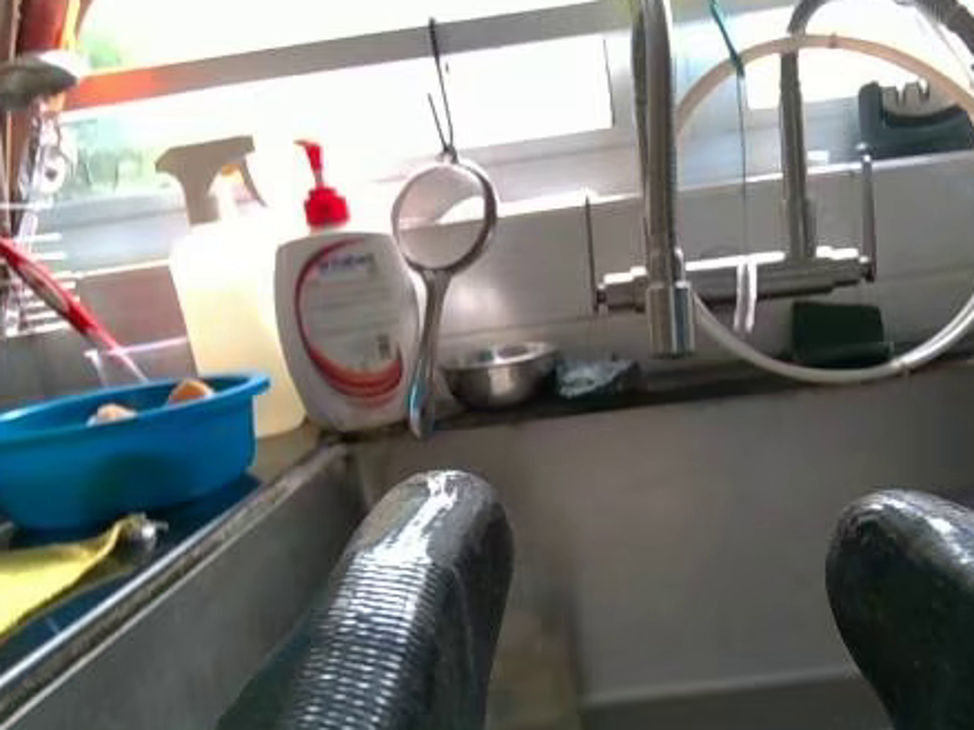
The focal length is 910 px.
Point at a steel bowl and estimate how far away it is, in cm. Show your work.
Pixel: (491, 378)
Endpoints: (451, 389), (555, 363)
Apparent size = √((555 - 451)² + (389 - 363)²) = 107 px
True size ≈ 7.0 cm
Depth = focal length · true size / apparent size = 910 · 7.0 / 107 = 59.5 cm
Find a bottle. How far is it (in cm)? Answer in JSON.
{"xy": [220, 265], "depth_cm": 59.4}
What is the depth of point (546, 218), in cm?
62.3
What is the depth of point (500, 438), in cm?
59.2
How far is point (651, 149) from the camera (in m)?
0.44
